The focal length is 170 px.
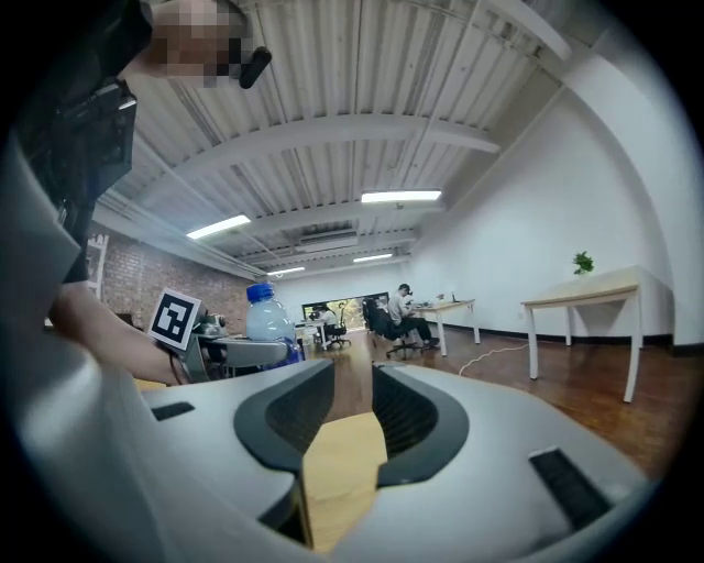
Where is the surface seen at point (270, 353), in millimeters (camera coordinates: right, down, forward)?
(-100, 90, 177)

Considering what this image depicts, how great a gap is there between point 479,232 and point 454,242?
70.3 centimetres

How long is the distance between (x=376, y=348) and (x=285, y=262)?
11.715 ft

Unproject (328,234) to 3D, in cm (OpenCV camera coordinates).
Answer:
(-58.8, -100.7, 378.6)

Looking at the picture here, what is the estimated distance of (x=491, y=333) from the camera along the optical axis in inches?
94.82

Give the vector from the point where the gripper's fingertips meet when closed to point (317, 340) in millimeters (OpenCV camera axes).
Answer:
(-1065, 1793, 4594)

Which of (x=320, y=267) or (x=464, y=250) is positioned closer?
(x=464, y=250)

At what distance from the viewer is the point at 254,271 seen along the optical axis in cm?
468.6

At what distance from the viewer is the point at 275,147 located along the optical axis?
1363mm

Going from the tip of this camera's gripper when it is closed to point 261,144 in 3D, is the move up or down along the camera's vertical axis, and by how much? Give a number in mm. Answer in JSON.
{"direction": "up", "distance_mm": 1394}

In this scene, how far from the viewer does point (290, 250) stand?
14.451 ft

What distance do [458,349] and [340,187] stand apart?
3.25 metres

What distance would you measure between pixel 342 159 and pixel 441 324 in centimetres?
276.1

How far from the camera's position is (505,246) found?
1.94 m

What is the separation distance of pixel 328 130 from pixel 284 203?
172.8 centimetres

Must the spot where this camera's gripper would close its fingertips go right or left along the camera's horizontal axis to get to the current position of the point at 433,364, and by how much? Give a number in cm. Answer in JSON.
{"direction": "right", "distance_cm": 110.1}

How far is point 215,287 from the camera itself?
3.38 m

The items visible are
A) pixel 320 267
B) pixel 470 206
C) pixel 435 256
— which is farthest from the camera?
pixel 320 267

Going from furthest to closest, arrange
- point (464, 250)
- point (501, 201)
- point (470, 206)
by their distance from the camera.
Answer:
point (464, 250) > point (470, 206) > point (501, 201)

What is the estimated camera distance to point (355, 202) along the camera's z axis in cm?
300.4

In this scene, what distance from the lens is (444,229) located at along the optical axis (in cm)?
336.6

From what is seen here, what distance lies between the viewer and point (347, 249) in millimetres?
4872

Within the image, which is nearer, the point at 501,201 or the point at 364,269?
the point at 501,201

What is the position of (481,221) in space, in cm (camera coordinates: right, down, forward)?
(212.8, -94.3, 231.0)

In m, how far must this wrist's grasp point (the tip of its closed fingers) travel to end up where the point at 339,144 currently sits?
2.37

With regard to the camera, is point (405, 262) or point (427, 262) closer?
point (427, 262)

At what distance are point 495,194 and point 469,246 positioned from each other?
1.09 m
